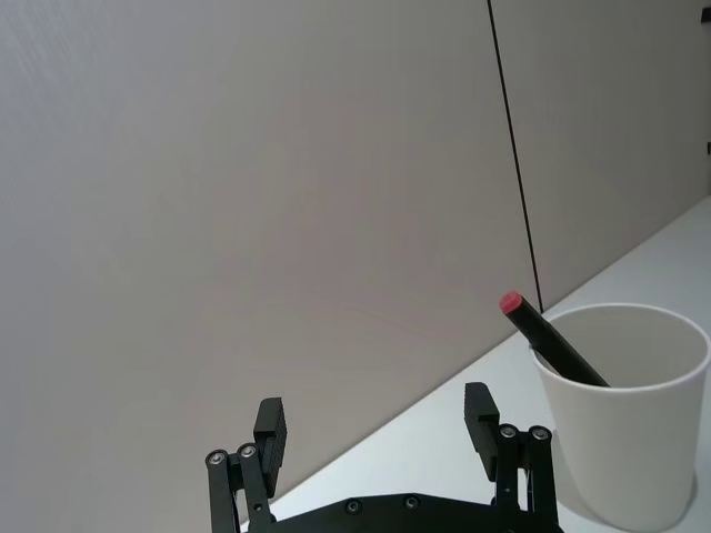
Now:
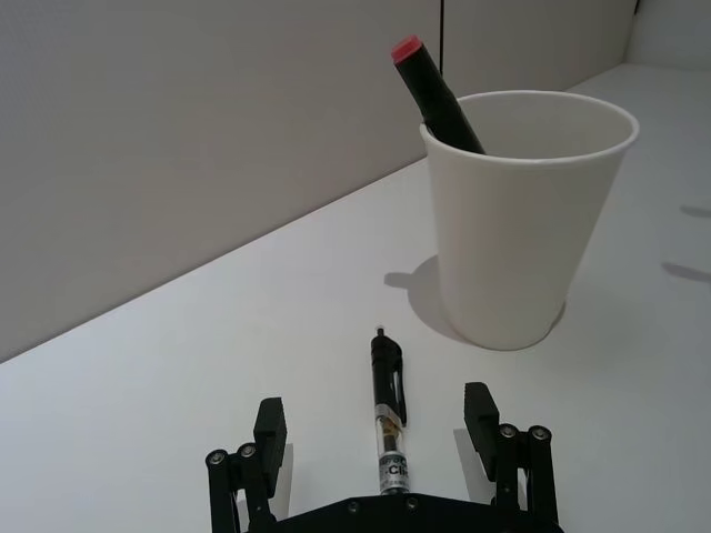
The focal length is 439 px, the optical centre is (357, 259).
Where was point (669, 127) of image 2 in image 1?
out of view
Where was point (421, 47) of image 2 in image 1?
[522, 301]
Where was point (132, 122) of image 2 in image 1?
[312, 344]
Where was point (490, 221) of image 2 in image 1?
[600, 426]
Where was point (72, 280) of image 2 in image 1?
hidden
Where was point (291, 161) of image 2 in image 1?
[421, 349]
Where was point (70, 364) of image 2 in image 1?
out of view
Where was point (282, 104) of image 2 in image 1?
[412, 309]
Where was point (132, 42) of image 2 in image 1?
[314, 293]
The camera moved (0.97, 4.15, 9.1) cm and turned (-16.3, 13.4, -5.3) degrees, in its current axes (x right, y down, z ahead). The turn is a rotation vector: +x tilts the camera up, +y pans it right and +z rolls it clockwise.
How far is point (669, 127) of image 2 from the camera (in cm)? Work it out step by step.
Same point in image 1: out of view, so can't triangulate
Depth by eye ≈ 47.4 cm
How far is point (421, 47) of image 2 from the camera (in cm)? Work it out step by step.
Same point in image 1: (522, 301)
Lens distortion: small
Without the rotation = (522, 301) rotated by (16.3, -13.4, 5.3) degrees = (414, 186)
Parallax in y = 186 - 47 = 139 px
Pixels from centre = 186 - 259 = -73 px
Depth = (focal length · move down - pixels from centre · move ahead) / parallax = (439 · 4.15 - (-73) · 9.1) / 139 = (1821.85 - (-664.3)) / 139 = 2486.15 / 139 = 17.9 cm
